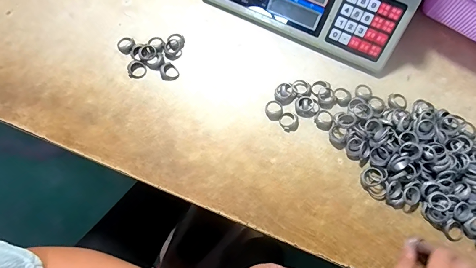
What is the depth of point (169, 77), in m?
0.44
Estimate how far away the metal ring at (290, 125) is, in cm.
41.5
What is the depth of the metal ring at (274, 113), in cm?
42.2
